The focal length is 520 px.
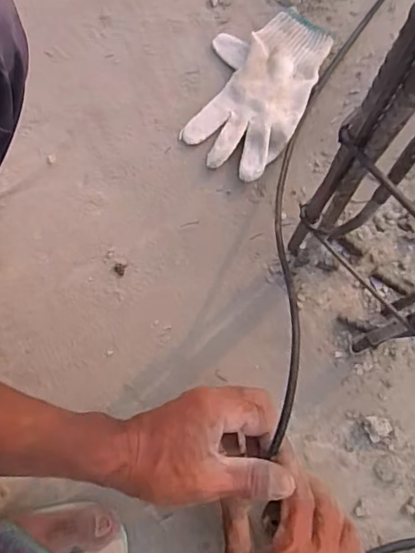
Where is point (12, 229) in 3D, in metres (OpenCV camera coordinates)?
(-0.230, -0.057, 0.606)

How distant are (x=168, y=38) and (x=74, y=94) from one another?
139mm

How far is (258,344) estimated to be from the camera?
566 mm

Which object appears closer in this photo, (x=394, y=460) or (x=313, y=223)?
(x=313, y=223)

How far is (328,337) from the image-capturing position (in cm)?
55.9

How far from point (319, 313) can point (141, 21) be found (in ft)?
1.377

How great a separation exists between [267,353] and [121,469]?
0.207 metres

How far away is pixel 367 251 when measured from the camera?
0.567 metres

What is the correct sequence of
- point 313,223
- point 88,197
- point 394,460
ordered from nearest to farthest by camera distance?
point 313,223
point 394,460
point 88,197

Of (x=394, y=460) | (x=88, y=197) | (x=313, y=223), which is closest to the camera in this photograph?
(x=313, y=223)

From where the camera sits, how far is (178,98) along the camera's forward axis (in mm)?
609

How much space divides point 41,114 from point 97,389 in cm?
33.1

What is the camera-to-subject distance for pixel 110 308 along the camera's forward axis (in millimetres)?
582

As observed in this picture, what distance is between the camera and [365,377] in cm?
55.4

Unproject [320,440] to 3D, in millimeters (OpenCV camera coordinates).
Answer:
(111, 157, 552)

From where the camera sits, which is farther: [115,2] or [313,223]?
[115,2]

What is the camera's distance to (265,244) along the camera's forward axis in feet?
1.898

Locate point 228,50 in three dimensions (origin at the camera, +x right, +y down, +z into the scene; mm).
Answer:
(26, -276, 598)

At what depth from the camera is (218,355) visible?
0.568 meters

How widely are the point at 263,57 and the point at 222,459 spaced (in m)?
0.434

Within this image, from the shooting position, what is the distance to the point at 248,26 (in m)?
0.602

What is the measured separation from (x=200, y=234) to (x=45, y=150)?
0.218 meters

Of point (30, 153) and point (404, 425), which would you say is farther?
point (30, 153)
